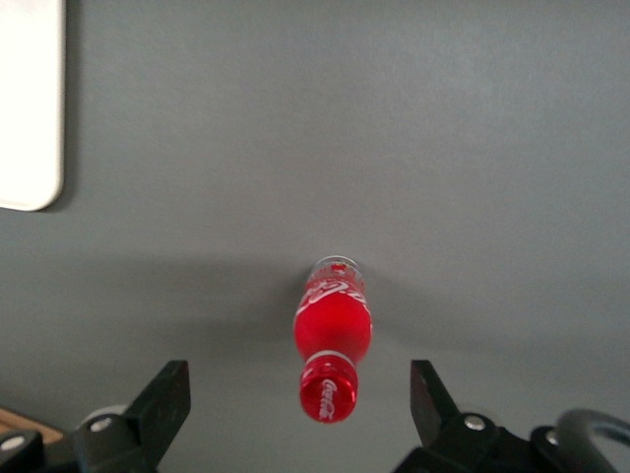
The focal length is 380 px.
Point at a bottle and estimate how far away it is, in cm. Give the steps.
Location: (333, 320)
Endpoints: (295, 343), (370, 335)
Apparent size = sqrt((370 - 295)**2 + (343 - 335)**2) = 75 px
Real size ~ 4.1 cm
Distance = focal length * real size / apparent size = 380 * 4.1 / 75 = 20.8 cm
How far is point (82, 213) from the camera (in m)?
0.347
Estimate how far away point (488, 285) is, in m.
0.338
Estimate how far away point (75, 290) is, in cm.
35.8
